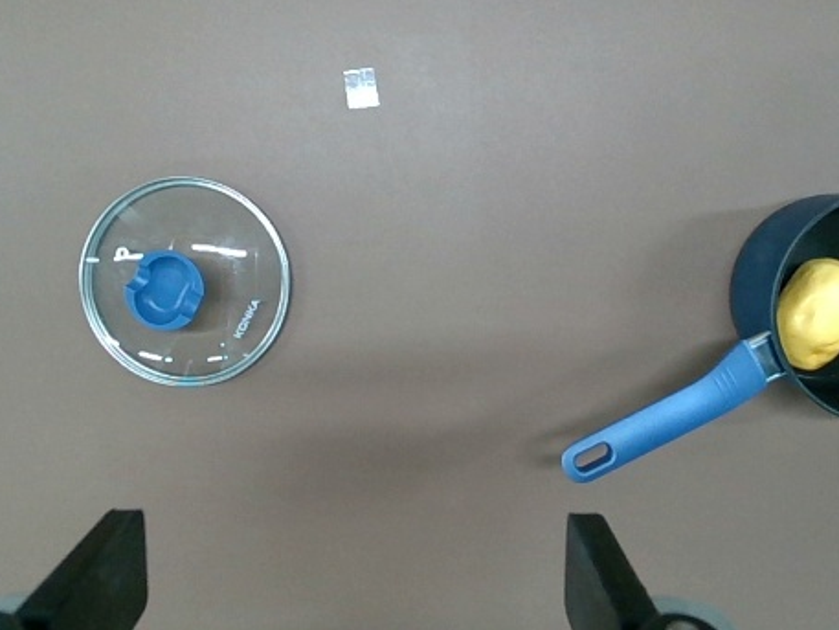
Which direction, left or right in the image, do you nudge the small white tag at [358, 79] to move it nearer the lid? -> Left.
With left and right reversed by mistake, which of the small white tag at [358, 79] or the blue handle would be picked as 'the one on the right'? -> The small white tag.
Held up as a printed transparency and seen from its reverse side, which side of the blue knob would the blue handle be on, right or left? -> Left.
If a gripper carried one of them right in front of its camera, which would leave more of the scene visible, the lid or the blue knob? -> The blue knob.
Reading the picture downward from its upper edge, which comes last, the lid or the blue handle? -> The blue handle.
